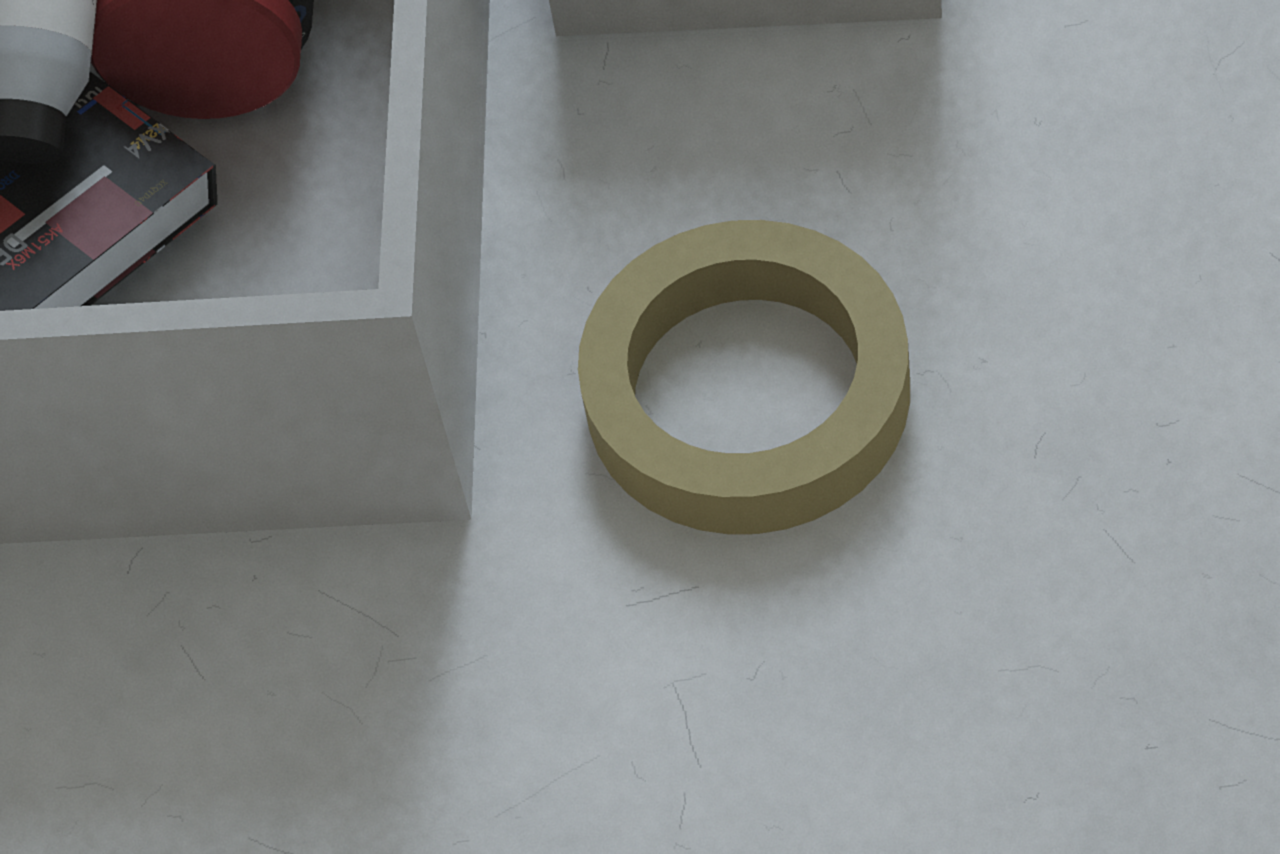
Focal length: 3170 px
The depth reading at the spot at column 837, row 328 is 1.064 m.
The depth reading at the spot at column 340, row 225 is 1.109 m.
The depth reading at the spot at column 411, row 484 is 1.024 m.
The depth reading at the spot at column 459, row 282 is 1.045 m.
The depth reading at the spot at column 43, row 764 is 1.011 m.
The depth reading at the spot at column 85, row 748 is 1.013 m.
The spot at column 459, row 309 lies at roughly 1.041 m from the camera.
